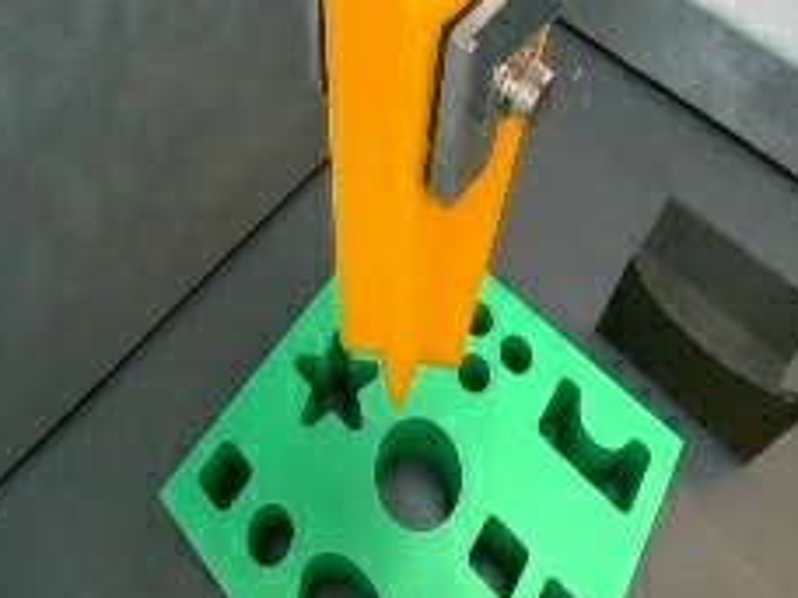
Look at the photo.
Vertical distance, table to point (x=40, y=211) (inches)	3
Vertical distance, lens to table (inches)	15
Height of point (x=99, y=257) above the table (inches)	2
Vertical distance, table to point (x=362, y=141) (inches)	11
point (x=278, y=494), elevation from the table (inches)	2
